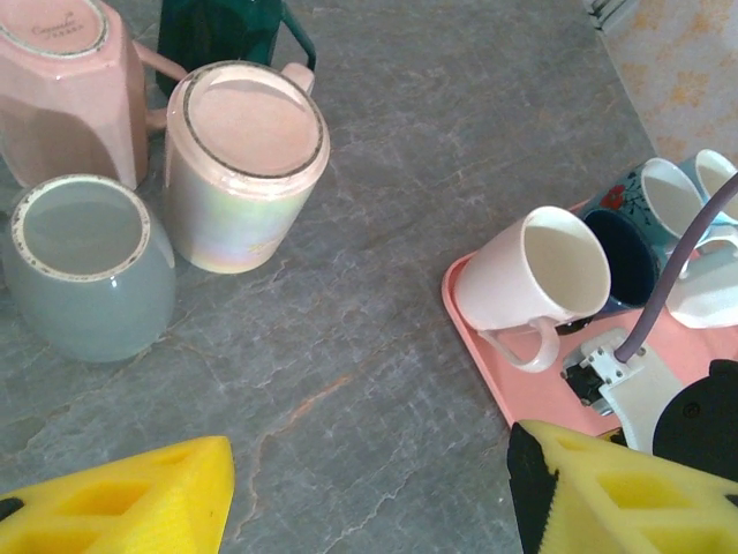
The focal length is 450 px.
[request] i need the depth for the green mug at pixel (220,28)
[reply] The camera is 29 cm from the green mug at pixel (220,28).
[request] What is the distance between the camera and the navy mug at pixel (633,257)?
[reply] Estimated at 39 cm.
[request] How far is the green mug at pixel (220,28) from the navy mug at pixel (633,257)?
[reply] I'd say 37 cm.
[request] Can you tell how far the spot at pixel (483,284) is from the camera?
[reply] About 33 cm from the camera.
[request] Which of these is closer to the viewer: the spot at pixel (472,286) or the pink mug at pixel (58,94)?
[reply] That's the pink mug at pixel (58,94).
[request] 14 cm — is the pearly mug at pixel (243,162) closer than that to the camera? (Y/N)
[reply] N
